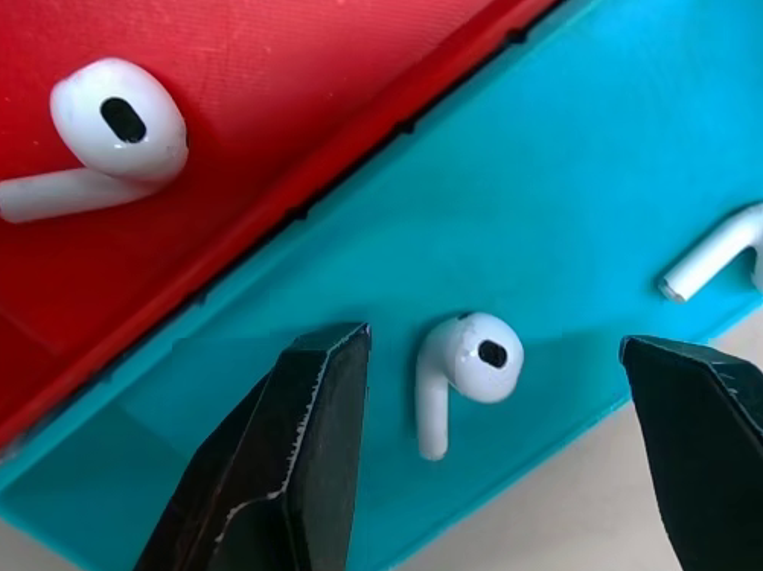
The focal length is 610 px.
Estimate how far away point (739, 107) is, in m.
0.094
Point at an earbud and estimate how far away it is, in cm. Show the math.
Position in the image: (118, 119)
Opposite edges: (72, 74), (99, 207)
Span in the image = √((99 - 72)² + (207 - 74)²) = 136 px
Actual span ≈ 1.8 cm
Distance from the camera = focal length · actual span / span in the image = 610 · 1.8 / 136 = 8.1 cm
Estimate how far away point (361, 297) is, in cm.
9.6
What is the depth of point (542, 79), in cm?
8.8
